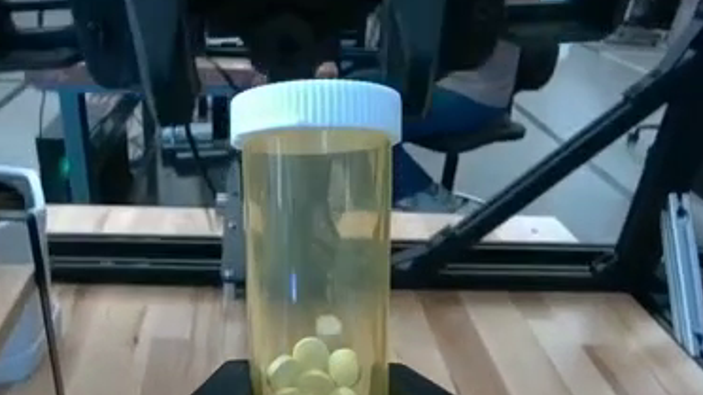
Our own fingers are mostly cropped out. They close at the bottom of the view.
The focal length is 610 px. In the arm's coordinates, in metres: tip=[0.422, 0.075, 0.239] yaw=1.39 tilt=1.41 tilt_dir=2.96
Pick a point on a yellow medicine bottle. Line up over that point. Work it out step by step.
Yellow medicine bottle: at (314, 129)
Going straight down, the gripper lands at: (327, 393)
Gap right in the image ≈ -0.004 m
Gap up in the image ≈ 0.005 m
Image right, in the arm's axes = (cos(yaw), sin(yaw)) = (cos(1.39), sin(1.39)) = (0.180, 0.984)
Image up, in the arm's axes = (-sin(yaw), cos(yaw)) = (-0.984, 0.180)
Move = gap right * image right + gap up * image up = -0.004 * (0.180, 0.984) + 0.005 * (-0.984, 0.180) = (-0.006, -0.003) m
New position = tip + move = (0.422, 0.075) + (-0.006, -0.003) = (0.416, 0.072) m
Length of the move = sqrt((-0.006)^2 + (-0.003)^2) = 0.007 m
Already lined up (within 0.02 m)? 0.007 < 0.02, so yes
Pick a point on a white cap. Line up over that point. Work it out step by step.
White cap: at (356, 104)
Going straight down, the gripper lands at: (327, 393)
Gap right in the image ≈ 0.002 m
Gap up in the image ≈ 0.006 m
Image right, in the arm's axes = (cos(yaw), sin(yaw)) = (cos(1.39), sin(1.39)) = (0.180, 0.984)
Image up, in the arm's axes = (-sin(yaw), cos(yaw)) = (-0.984, 0.180)
Move = gap right * image right + gap up * image up = 0.002 * (0.180, 0.984) + 0.006 * (-0.984, 0.180) = (-0.006, 0.003) m
New position = tip + move = (0.422, 0.075) + (-0.006, 0.003) = (0.416, 0.078) m
Length of the move = sqrt((-0.006)^2 + 0.003^2) = 0.007 m
Already lined up (within 0.02 m)? 0.007 < 0.02, so yes
